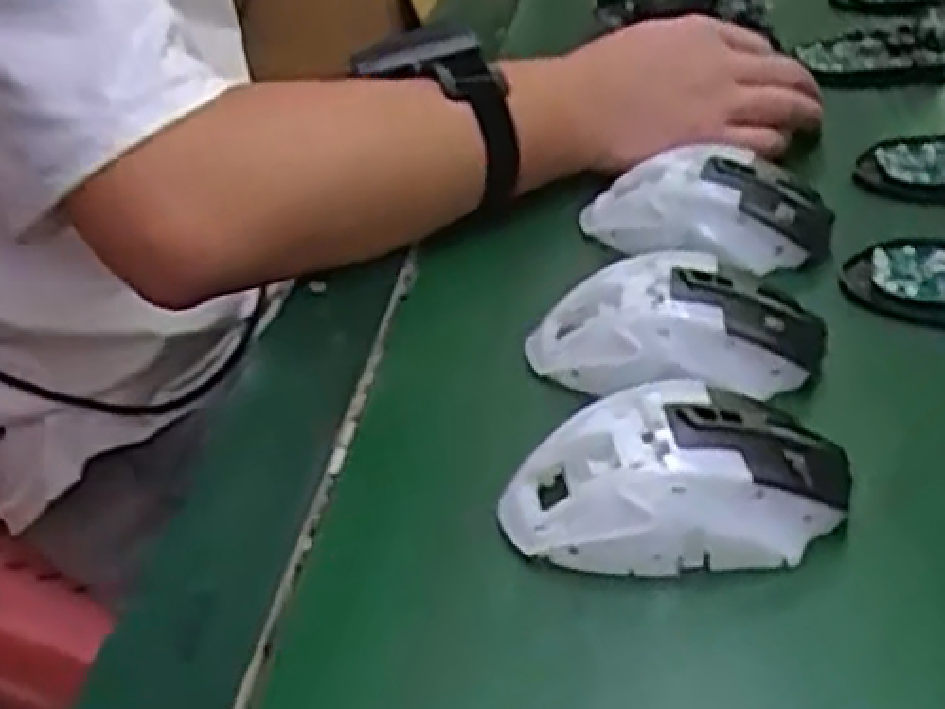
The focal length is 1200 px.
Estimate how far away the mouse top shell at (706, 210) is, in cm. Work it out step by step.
Edge pixels: (583, 207), (829, 247)
Real size ≈ 11.3 cm
Size in the image = √((829 − 583)² + (247 − 207)²) = 249 px
Distance from the camera = focal length × real size ÷ size in the image = 1200 × 11.3 ÷ 249 = 54.5 cm
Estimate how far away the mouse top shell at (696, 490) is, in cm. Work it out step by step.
Edge pixels: (501, 492), (851, 492)
Real size ≈ 11.4 cm
Size in the image = 851 − 501 = 350 px
Distance from the camera = focal length × real size ÷ size in the image = 1200 × 11.4 ÷ 350 = 39.1 cm
